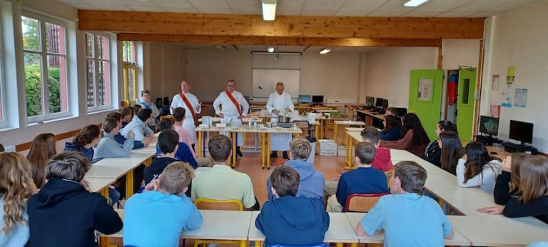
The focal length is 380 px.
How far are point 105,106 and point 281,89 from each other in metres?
3.94

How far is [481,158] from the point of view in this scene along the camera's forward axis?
10.8 feet

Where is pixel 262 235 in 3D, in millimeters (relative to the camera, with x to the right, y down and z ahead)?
(-70, 668, 2240)

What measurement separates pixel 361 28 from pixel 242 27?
2204 mm

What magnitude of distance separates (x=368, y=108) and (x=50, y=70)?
32.8 feet

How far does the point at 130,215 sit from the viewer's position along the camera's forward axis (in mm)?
2041

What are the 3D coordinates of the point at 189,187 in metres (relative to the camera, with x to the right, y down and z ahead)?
(-0.78, 0.59, 3.47)

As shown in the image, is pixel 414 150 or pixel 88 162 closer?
pixel 88 162

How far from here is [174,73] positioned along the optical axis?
13797 millimetres

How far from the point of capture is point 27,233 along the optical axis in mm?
2045

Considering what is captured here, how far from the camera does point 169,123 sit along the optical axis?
543 centimetres

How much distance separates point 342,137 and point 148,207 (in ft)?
29.3

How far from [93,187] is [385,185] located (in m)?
2.35

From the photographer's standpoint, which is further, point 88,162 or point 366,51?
point 366,51

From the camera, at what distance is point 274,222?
6.68 feet

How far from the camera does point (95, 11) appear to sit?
6797 millimetres

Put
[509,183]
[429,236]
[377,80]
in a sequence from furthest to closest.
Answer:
[377,80]
[509,183]
[429,236]

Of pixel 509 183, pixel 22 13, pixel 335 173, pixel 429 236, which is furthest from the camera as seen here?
pixel 335 173

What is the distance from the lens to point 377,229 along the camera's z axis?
2.21 metres

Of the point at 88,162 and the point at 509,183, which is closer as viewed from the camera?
the point at 88,162

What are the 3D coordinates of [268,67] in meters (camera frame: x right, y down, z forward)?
(-0.22, -2.33, 15.66)

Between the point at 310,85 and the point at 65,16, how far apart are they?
35.3 feet

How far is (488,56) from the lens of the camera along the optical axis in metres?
6.74
